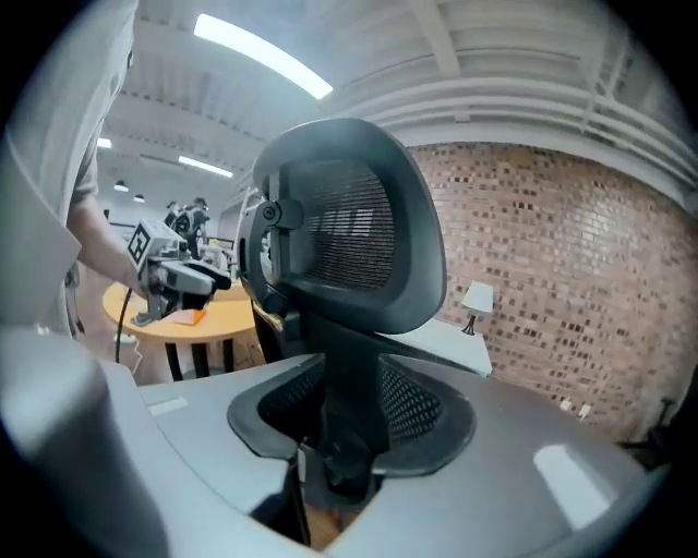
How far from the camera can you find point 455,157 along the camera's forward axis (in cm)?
111.9

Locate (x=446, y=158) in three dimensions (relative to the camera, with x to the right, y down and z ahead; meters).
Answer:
(0.869, -1.060, 1.165)

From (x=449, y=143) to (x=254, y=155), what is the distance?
140.42 inches

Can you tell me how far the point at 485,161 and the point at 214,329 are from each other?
79.31 inches

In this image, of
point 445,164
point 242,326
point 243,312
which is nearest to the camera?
point 242,326

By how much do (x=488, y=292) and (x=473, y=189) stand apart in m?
0.826

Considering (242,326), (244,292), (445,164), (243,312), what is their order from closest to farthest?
(242,326) < (243,312) < (244,292) < (445,164)

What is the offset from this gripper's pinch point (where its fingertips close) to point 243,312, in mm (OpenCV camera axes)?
(-469, 108, 551)

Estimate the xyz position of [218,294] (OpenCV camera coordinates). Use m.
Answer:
(-0.640, 0.089, 0.679)

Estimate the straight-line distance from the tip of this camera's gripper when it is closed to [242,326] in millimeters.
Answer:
603

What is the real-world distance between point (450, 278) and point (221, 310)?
4.780ft

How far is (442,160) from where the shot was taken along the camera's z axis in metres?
1.192

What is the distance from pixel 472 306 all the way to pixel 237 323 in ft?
4.160

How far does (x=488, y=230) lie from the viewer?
39.15 inches

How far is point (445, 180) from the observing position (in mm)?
1184

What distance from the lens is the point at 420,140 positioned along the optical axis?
1.308 meters

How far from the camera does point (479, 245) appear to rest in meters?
1.035

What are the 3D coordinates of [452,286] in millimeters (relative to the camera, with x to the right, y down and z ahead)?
(788, 74, 1150)

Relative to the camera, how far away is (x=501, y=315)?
0.916 meters

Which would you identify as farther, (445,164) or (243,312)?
(445,164)

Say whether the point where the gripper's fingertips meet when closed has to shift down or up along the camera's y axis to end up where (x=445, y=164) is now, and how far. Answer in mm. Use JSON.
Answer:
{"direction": "up", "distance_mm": 1055}

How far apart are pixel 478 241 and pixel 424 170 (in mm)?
808

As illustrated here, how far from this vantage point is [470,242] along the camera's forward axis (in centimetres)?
107.5

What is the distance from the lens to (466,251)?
1.094 metres
